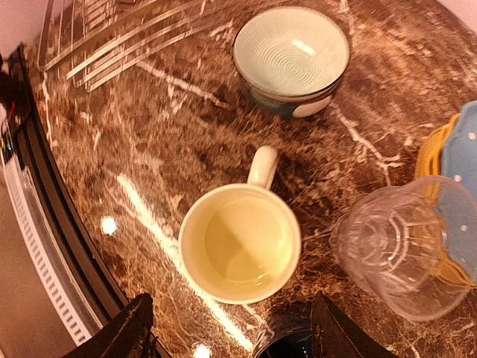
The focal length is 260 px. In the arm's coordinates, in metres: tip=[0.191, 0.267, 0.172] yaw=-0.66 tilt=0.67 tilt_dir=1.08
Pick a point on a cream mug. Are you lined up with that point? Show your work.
Cream mug: pixel (237, 212)
Where the gripper would land if it went straight down: (251, 271)
Gap right in the image ≈ -0.011 m
Gap up in the image ≈ 0.048 m
Image right, in the arm's axes = (cos(yaw), sin(yaw)) = (cos(-0.66), sin(-0.66)) = (0.790, -0.613)
Image up, in the arm's axes = (-sin(yaw), cos(yaw)) = (0.613, 0.790)
Move = gap right × image right + gap up × image up = -0.011 × (0.790, -0.613) + 0.048 × (0.613, 0.790) = (0.021, 0.045) m
New position = tip + move = (0.191, 0.267) + (0.021, 0.045) = (0.212, 0.312) m
Length of the move = √(0.021² + 0.045²) = 0.050 m
Lined up (within 0.02 m)? 0.050 ≥ 0.02, so no
